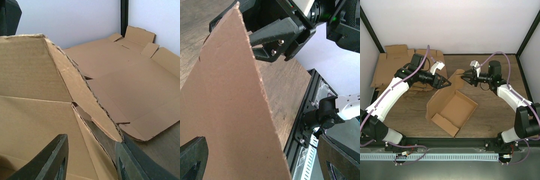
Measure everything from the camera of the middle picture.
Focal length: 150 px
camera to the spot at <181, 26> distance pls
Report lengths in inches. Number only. 15.8
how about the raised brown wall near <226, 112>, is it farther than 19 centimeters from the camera no
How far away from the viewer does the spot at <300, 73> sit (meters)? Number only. 0.680
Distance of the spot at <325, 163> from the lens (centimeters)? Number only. 8.6
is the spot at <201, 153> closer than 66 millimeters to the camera no
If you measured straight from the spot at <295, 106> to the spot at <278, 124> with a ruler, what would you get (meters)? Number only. 0.121
